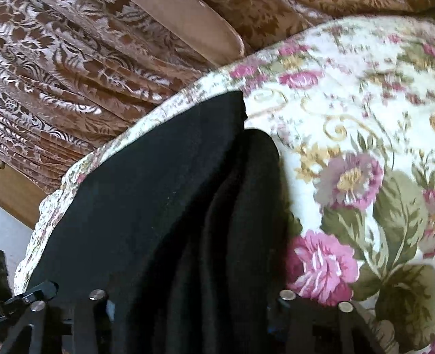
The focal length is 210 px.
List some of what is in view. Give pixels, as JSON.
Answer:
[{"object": "pants", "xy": [162, 205]}, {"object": "bedspread", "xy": [383, 131]}]

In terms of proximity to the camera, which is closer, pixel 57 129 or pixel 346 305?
pixel 346 305

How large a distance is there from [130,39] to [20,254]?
6.356 feet

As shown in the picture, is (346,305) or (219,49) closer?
(346,305)

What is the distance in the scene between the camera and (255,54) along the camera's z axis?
37.3 cm

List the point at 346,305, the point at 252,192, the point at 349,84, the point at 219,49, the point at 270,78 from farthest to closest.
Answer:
1. the point at 219,49
2. the point at 270,78
3. the point at 349,84
4. the point at 252,192
5. the point at 346,305

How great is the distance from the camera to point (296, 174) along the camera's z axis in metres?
0.16

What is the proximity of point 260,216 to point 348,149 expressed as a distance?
0.323ft

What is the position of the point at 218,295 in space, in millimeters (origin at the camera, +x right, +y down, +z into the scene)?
(2, 56, 89)

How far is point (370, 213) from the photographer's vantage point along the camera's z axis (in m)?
0.10

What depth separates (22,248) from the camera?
1144 mm

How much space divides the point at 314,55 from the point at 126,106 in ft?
1.70

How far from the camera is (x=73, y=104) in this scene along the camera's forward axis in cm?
50.9

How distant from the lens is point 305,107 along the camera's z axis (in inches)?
8.14

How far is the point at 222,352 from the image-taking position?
6.6cm

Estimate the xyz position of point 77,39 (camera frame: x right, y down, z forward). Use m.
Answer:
(-0.337, -0.370, 0.360)

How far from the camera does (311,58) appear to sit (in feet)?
0.88

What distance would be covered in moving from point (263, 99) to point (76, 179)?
67.7cm
